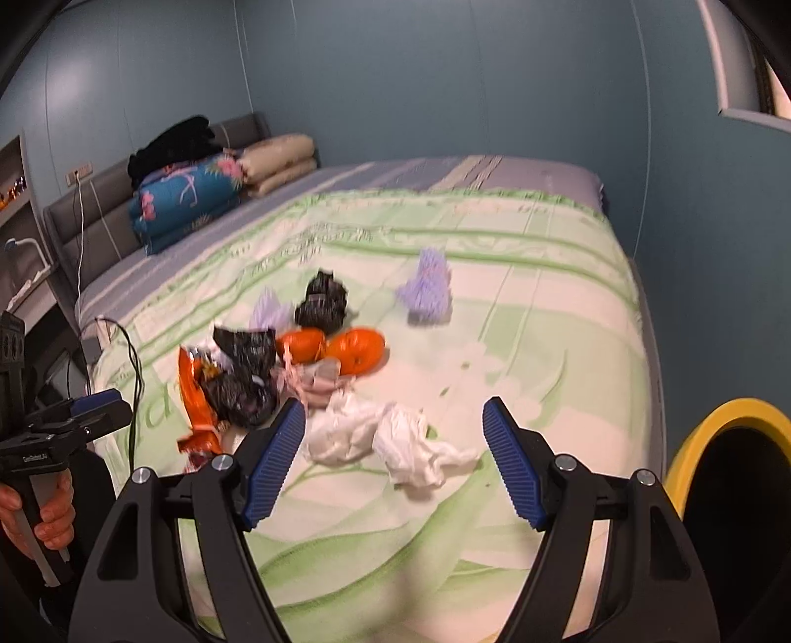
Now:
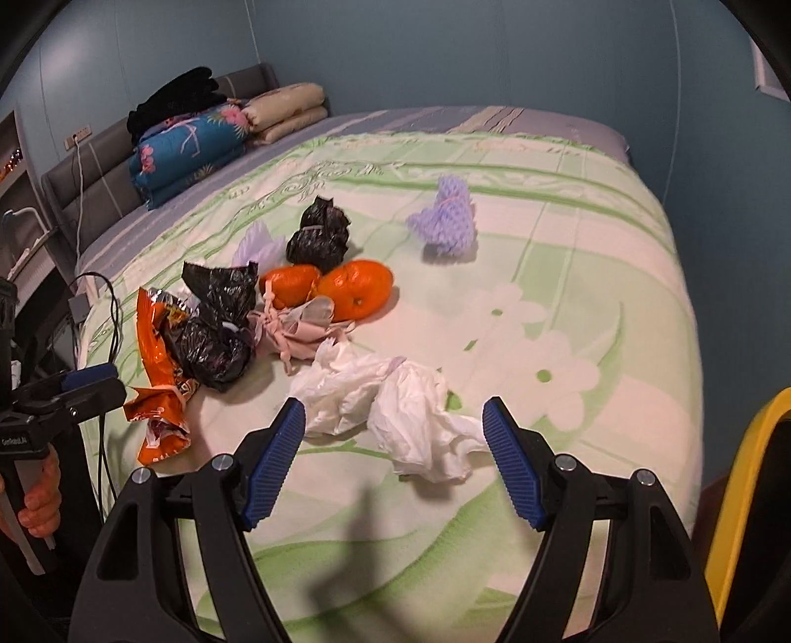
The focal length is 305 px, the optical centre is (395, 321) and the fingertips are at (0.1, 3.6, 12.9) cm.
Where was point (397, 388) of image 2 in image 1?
[391, 423]
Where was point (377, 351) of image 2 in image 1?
[374, 398]
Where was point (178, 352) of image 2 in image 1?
[213, 399]
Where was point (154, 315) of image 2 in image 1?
[194, 370]
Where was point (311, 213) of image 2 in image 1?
[315, 285]
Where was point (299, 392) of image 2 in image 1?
[319, 430]
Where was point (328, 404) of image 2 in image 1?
[341, 436]
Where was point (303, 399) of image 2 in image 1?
[323, 433]
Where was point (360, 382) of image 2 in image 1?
[364, 421]
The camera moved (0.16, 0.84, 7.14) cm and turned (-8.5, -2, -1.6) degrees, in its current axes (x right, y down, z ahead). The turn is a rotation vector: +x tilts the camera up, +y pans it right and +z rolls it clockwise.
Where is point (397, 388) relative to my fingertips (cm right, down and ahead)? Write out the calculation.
Match in image 1: (391, 423)
Lens distortion: too large to triangulate
Depth by eye ≈ 14.2 cm
Right of the camera = (x - centre x) * depth / focal length = (397 - 395) * 14.2 / 305 = 0.1 cm
Down from the camera = (y - centre y) * depth / focal length = (388 - 321) * 14.2 / 305 = 3.1 cm
From the fingertips = (right, down, depth) - fingertips = (0.1, 3.1, 14.2) - (0.1, 3.6, 12.9) = (0.0, -0.5, 1.3) cm
Would closing now pinch that exact spot? maybe
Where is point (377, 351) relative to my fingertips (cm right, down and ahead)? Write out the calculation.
Match in image 1: (374, 398)
Lens distortion: small
Corrected for the turn = (374, 398) rotated by (8.5, 2, 1.6) degrees = (384, 351)
Shift in x = 384 - 377 = 7 px, too small to triangulate
Depth by eye ≈ 21.5 cm
Right of the camera = (x - centre x) * depth / focal length = (377 - 395) * 21.5 / 305 = -1.3 cm
Down from the camera = (y - centre y) * depth / focal length = (351 - 321) * 21.5 / 305 = 2.1 cm
From the fingertips = (right, down, depth) - fingertips = (-1.3, 2.1, 21.5) - (0.1, 3.6, 12.9) = (-1.4, -1.5, 8.6) cm
Would closing now pinch that exact spot? no
